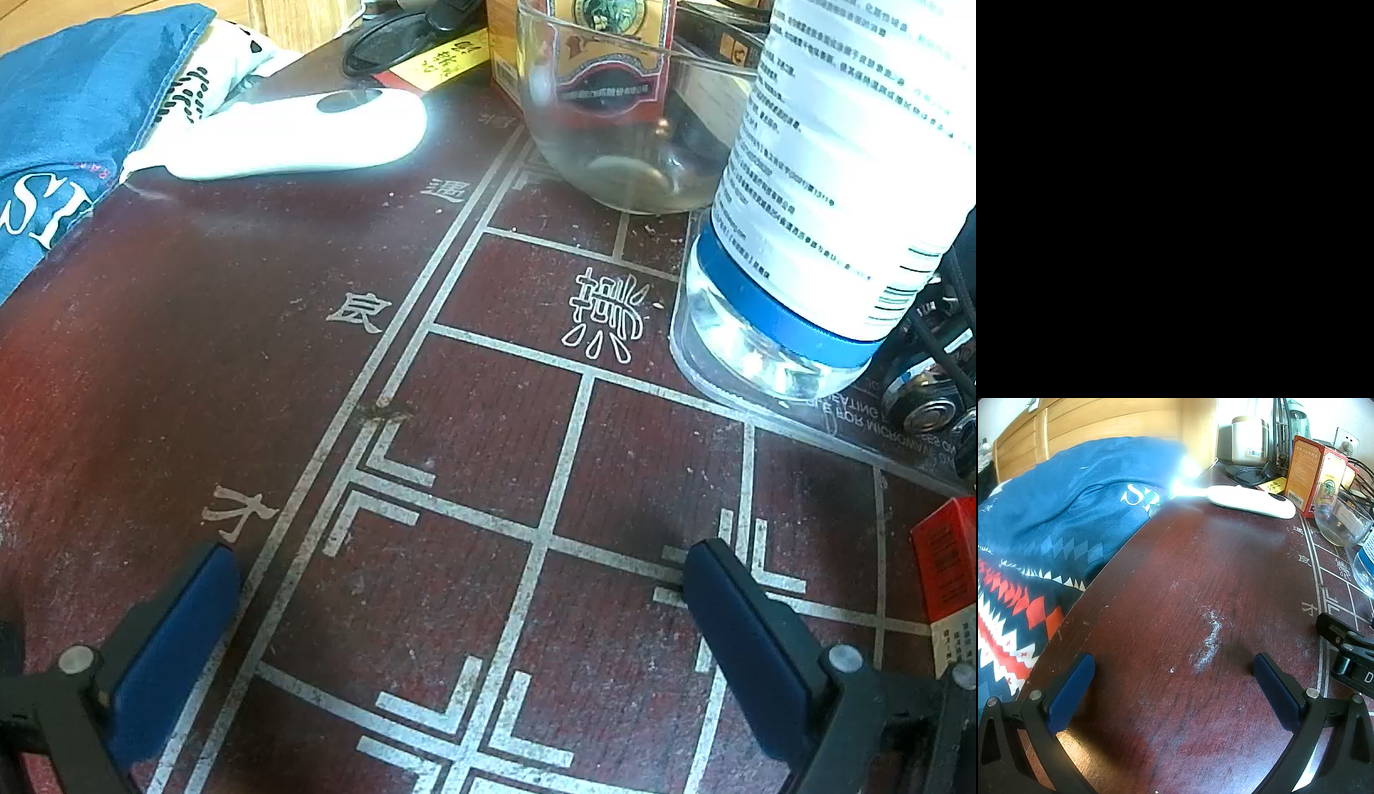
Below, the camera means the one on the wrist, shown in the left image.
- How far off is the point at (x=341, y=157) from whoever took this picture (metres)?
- About 0.189 metres
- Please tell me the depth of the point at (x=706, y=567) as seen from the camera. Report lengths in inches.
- About 3.8 inches
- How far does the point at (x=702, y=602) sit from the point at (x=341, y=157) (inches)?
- About 7.9 inches
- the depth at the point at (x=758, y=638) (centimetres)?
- About 7.4 centimetres
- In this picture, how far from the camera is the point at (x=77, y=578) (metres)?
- About 0.099 metres
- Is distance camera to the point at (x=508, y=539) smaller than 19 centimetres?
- Yes
